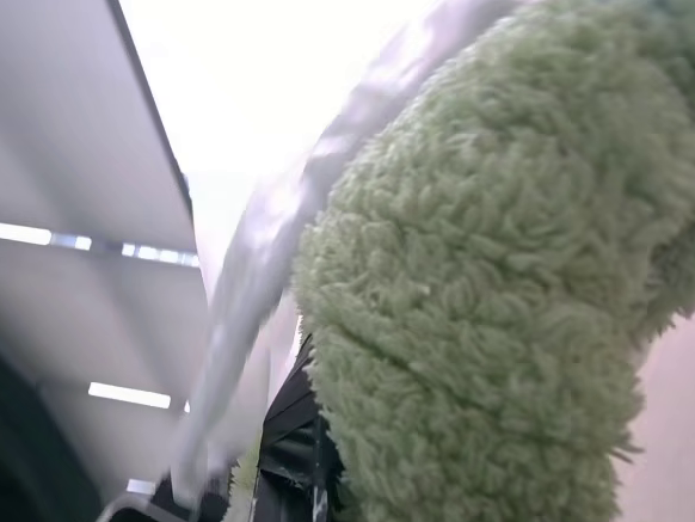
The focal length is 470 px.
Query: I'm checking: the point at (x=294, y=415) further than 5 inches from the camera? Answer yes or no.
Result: No.
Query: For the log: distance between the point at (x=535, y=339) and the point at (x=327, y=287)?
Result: 1.0 inches.
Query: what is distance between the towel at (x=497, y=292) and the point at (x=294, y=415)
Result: 1.3 inches.
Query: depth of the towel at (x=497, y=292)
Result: 2.1 inches.
